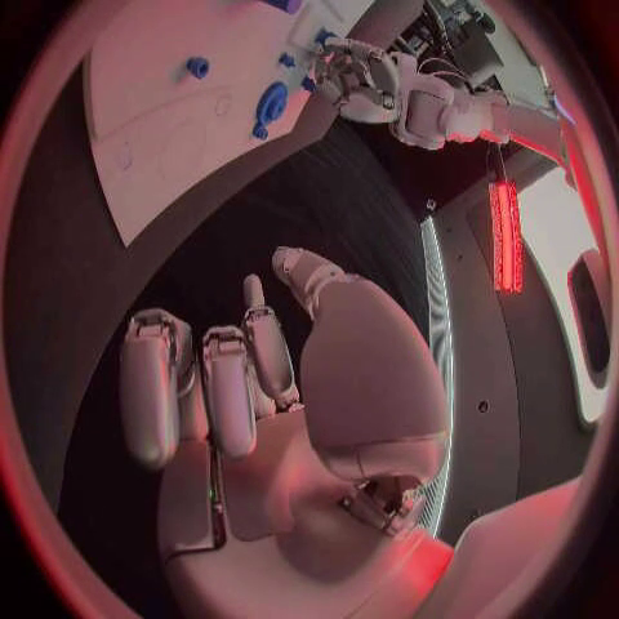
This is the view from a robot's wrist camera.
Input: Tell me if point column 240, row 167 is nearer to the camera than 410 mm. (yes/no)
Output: Yes
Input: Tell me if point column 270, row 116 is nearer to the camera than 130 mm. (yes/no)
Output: No
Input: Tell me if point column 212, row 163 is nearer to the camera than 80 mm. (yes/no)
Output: No
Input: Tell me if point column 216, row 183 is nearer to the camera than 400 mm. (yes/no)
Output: Yes
